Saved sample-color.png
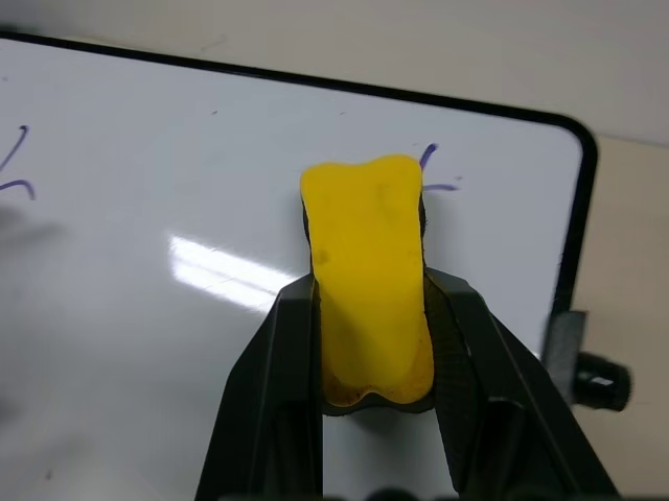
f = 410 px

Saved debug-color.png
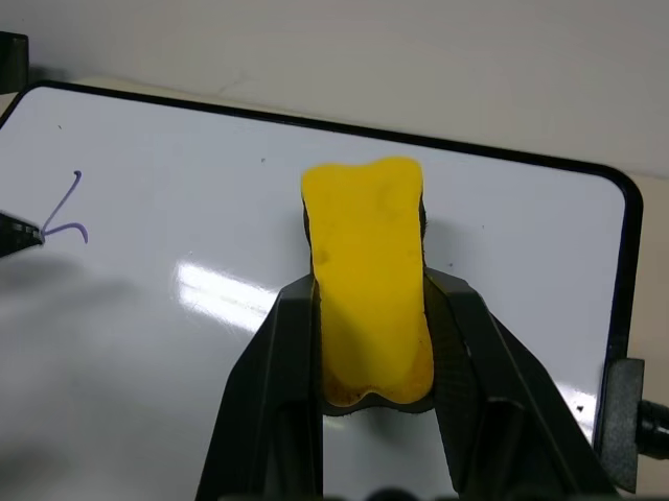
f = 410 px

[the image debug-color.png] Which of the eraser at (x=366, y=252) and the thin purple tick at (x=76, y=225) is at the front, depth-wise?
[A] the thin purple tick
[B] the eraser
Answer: [B]
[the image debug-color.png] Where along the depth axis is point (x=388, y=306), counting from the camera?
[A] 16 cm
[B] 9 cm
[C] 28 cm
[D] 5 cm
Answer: [B]
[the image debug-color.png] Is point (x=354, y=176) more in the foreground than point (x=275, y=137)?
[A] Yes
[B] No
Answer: [A]
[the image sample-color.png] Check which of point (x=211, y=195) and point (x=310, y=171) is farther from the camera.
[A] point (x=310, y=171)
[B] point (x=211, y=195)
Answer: [B]
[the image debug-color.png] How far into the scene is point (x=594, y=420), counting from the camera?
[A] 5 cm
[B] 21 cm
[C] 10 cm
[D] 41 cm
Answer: [C]
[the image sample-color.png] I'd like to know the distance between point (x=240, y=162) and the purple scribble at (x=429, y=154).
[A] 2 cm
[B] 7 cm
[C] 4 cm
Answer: [B]
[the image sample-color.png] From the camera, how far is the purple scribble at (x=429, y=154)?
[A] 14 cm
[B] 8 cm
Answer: [A]
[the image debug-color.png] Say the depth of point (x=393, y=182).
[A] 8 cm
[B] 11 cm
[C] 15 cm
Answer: [B]
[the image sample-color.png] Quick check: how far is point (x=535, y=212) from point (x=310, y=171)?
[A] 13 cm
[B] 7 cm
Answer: [B]
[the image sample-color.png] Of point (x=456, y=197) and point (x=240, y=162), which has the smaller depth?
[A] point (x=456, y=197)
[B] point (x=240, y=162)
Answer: [A]
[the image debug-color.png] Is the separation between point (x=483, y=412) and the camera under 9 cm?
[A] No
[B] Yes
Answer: [B]
